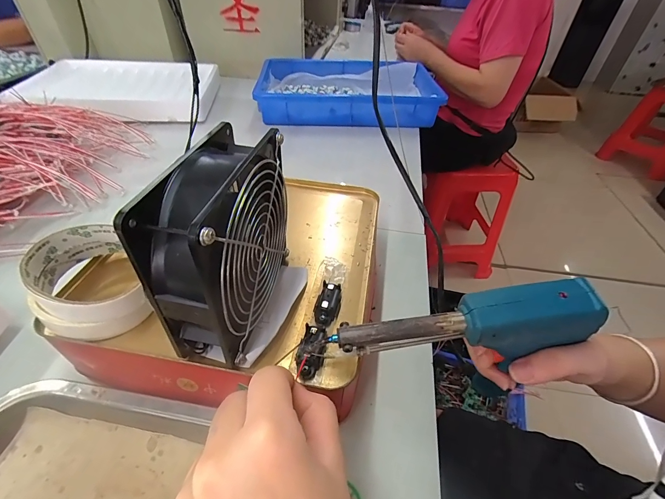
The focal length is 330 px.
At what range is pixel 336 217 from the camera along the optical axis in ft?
1.134

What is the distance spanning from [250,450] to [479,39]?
1082 millimetres

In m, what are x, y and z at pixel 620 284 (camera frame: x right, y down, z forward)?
(1.257, 0.154, 1.437)

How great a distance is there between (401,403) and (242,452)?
0.179m

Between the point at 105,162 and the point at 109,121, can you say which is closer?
the point at 105,162

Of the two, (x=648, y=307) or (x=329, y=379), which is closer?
(x=329, y=379)

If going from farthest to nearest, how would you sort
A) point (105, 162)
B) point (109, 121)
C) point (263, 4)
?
point (263, 4), point (109, 121), point (105, 162)

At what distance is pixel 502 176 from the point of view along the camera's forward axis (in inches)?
44.62

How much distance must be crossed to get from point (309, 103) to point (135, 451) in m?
0.571

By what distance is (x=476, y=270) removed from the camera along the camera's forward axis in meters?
1.392

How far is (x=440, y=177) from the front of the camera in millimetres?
1161

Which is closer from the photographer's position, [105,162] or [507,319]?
[507,319]

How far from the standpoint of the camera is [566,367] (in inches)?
8.53

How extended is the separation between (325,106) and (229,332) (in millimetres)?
528

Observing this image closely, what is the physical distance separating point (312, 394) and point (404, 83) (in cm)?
79.6

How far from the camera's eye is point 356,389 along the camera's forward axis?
0.899 ft

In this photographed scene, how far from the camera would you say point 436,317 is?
0.677 ft

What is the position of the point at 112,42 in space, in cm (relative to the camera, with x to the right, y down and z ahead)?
(-54.6, -51.2, 81.5)

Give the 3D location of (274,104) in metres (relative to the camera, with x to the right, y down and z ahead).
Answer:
(-0.107, -0.268, 0.609)

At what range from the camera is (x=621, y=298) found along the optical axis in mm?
1450

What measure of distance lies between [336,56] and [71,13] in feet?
2.300

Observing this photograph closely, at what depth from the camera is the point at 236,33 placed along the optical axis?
30.29 inches

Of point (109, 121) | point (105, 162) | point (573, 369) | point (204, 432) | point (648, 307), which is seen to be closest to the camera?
point (573, 369)
